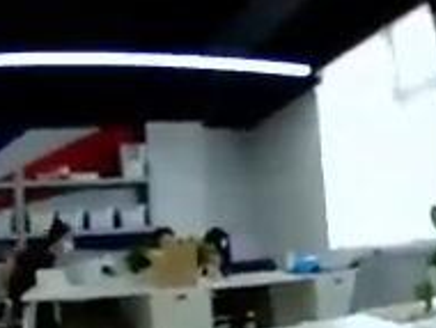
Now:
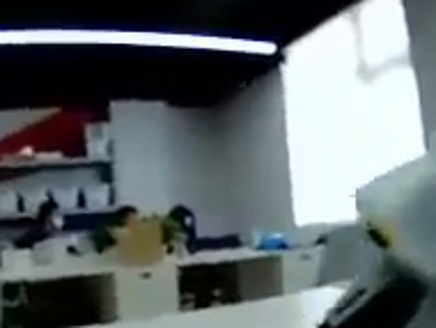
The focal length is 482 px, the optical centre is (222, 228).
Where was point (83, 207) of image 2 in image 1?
[119, 227]
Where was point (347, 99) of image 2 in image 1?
[382, 121]
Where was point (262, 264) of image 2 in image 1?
[296, 288]
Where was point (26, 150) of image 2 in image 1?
[63, 169]
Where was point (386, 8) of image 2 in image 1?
[419, 28]
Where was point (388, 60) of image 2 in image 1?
[422, 82]
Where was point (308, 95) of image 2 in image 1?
[343, 116]
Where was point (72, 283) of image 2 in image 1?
[106, 303]
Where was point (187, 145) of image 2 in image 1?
[222, 167]
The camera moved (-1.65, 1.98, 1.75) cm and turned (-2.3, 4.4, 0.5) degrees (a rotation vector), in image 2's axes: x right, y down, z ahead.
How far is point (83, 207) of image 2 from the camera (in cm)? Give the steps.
Match in image 1: (119, 227)
Lens distortion: small
Corrected for the turn = (119, 227) rotated by (2.3, -4.4, -0.5) degrees = (79, 209)
Disparity in x = 79 − 83 = -4 px, too small to triangulate
Depth ≈ 483.5 cm
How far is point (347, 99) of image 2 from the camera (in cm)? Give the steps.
Match in image 1: (382, 121)
Lens distortion: too large to triangulate
Depth ≈ 371.4 cm
